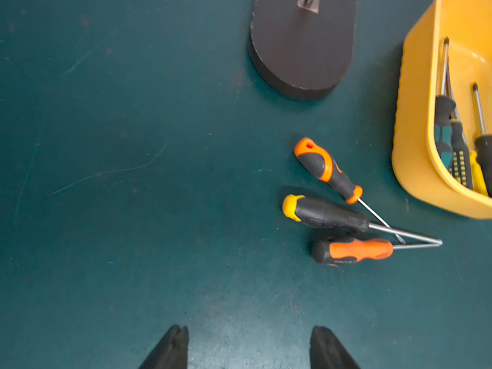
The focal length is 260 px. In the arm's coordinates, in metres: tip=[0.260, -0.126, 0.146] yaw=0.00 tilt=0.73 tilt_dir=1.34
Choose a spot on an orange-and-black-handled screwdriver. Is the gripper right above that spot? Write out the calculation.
Orange-and-black-handled screwdriver: at (333, 251)
Where the gripper would land: (220, 299)
Offset right in the image ≈ 0.098 m
Offset up in the image ≈ 0.039 m
Image right, in the arm's axes = (cos(yaw), sin(yaw)) = (cos(0.00), sin(0.00)) = (1.000, 0.000)
Image up, in the arm's axes = (-sin(yaw), cos(yaw)) = (0.000, 1.000)
Move = offset right × image right + offset up × image up = 0.098 × (1.000, 0.000) + 0.039 × (0.000, 1.000) = (0.098, 0.039) m
New position = tip + move = (0.260, -0.126) + (0.098, 0.039) = (0.358, -0.087) m
Distance to move = √(0.098² + 0.039²) = 0.105 m
Lined up (within 0.02 m)? 0.105 ≥ 0.02, so no
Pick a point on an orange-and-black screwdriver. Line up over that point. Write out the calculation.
Orange-and-black screwdriver: at (313, 156)
Where the gripper would land: (220, 299)
Offset right in the image ≈ 0.085 m
Offset up in the image ≈ 0.124 m
Image right, in the arm's axes = (cos(yaw), sin(yaw)) = (cos(0.00), sin(0.00)) = (1.000, 0.000)
Image up, in the arm's axes = (-sin(yaw), cos(yaw)) = (0.000, 1.000)
Move = offset right × image right + offset up × image up = 0.085 × (1.000, 0.000) + 0.124 × (0.000, 1.000) = (0.085, 0.124) m
New position = tip + move = (0.260, -0.126) + (0.085, 0.124) = (0.345, -0.002) m
Distance to move = √(0.085² + 0.124²) = 0.150 m
Lined up before the move (within 0.02 m)? 0.150 ≥ 0.02, so no
